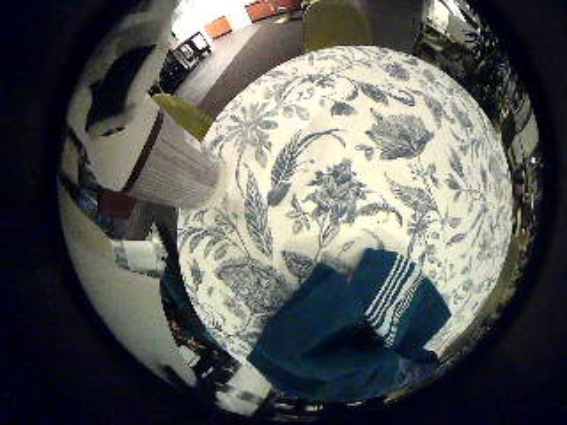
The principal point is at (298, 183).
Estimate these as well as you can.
Q1. At what distance from the camera does the spot at pixel x=367, y=229 appear?
A1. 5.5in

Q2. Work out how far the spot at pixel x=300, y=216 is from the camera's viewpoint.
A2. 6.2in

Q3. The spot at pixel x=291, y=192 further away than the spot at pixel x=194, y=117?
A3. no

Q4. How far off is the spot at pixel x=411, y=142 from whoever took this picture?
A4. 6.2in

Q5. How far away does the spot at pixel x=404, y=149 sit from the point where this was shot?
A5. 6.2in

Q6. Tell me the distance from the viewpoint to the spot at pixel x=401, y=142.
A6. 6.3in

